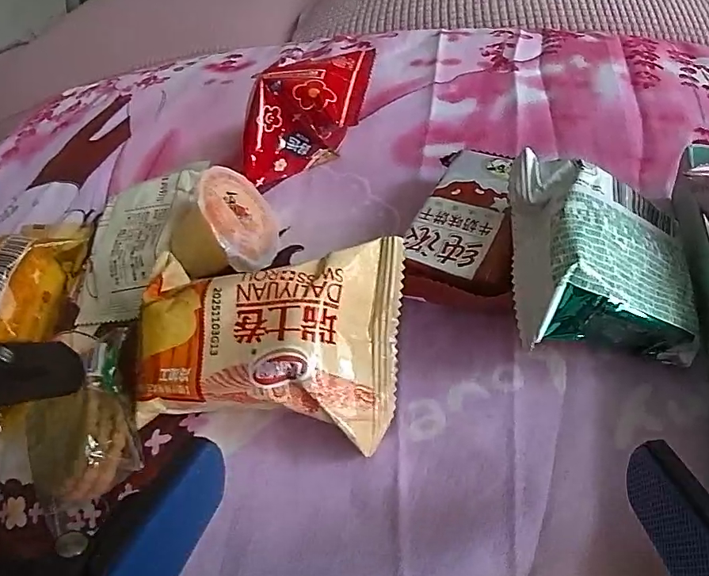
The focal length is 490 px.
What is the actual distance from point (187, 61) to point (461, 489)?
402mm

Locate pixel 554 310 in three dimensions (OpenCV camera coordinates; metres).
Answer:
(0.052, 0.006, 0.120)

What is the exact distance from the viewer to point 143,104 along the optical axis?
1.088 feet

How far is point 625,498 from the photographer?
0.117m

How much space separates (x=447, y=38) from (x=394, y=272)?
23.2cm

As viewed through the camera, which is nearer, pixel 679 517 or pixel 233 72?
pixel 679 517

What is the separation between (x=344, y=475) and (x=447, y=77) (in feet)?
0.743

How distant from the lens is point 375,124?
0.249 m

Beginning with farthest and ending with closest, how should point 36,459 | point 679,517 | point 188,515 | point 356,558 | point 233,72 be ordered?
point 233,72
point 36,459
point 356,558
point 188,515
point 679,517

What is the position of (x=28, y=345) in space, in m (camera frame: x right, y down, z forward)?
(-0.099, 0.016, 0.122)

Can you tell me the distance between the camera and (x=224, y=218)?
0.621ft

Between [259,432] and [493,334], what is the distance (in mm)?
87

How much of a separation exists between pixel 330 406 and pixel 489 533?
0.193 ft

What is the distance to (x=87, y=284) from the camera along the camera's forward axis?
214 millimetres

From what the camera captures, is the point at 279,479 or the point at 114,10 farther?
the point at 114,10

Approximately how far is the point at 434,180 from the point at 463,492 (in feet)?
0.448

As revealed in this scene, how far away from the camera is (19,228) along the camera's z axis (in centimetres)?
26.2

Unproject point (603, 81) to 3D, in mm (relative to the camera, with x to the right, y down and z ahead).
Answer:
(140, -122, 238)

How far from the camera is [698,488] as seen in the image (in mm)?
71

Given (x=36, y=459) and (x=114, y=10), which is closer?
(x=36, y=459)

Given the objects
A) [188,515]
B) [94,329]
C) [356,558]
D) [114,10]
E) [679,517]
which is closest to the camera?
[679,517]

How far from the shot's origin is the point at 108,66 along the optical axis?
482mm

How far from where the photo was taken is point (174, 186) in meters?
0.229
